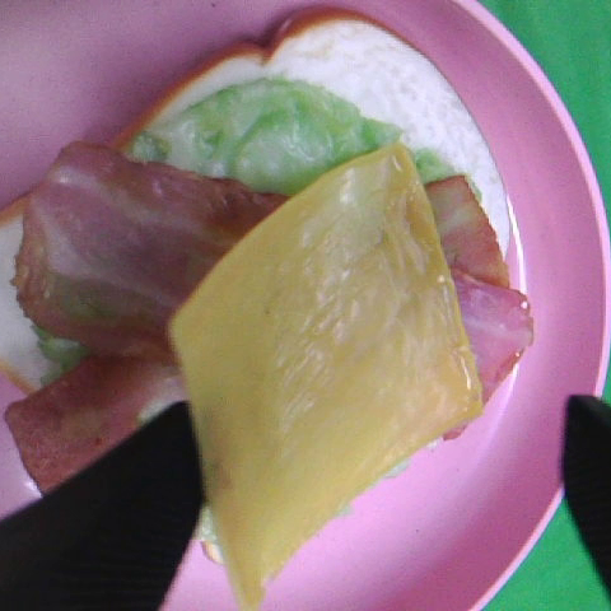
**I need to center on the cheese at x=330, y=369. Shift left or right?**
Left.

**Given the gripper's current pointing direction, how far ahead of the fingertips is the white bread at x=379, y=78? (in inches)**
2.6 inches.

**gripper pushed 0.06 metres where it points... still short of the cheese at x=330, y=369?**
No.

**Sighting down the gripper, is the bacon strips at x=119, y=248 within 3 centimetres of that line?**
No.

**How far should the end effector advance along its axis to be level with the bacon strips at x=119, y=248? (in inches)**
1.1 inches.

